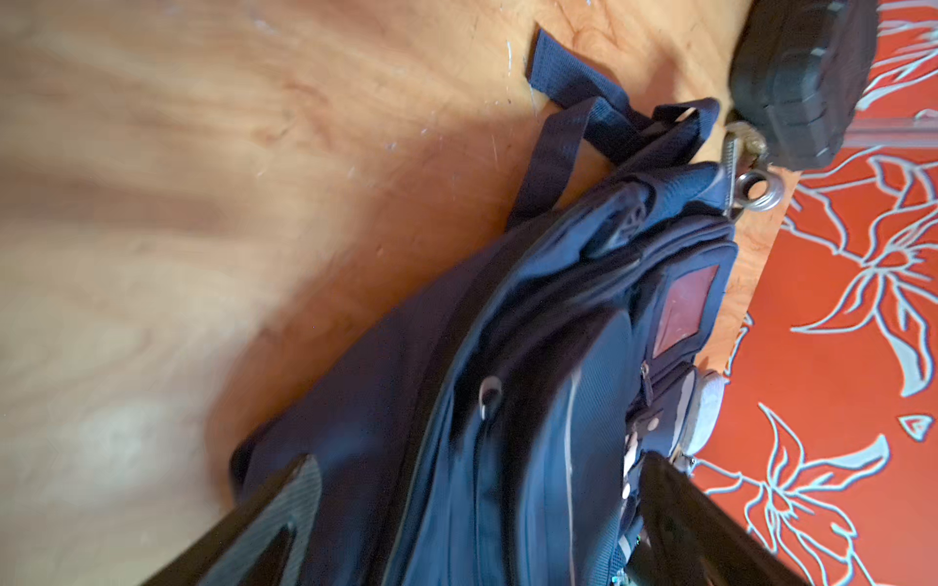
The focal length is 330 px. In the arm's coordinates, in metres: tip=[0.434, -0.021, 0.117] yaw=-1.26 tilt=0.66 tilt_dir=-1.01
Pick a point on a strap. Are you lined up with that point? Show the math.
Strap: at (662, 141)
Going straight down, the gripper lands at: (414, 404)
Error right in the picture ≈ 0.202 m
Error up in the picture ≈ 0.093 m
Picture right, in the arm's axes = (cos(yaw), sin(yaw)) = (cos(-1.26), sin(-1.26)) = (0.306, -0.952)
Picture up, in the arm's axes = (-sin(yaw), cos(yaw)) = (0.952, 0.306)
Move = error right * picture right + error up * picture up = 0.202 * (0.306, -0.952) + 0.093 * (0.952, 0.306) = (0.150, -0.164) m
Goal = tip + move = (0.434, -0.021) + (0.150, -0.164) = (0.584, -0.185) m
Length of the move = sqrt(0.150^2 + (-0.164)^2) = 0.222 m
Lined up (within 0.02 m)? 0.222 >= 0.02, so no
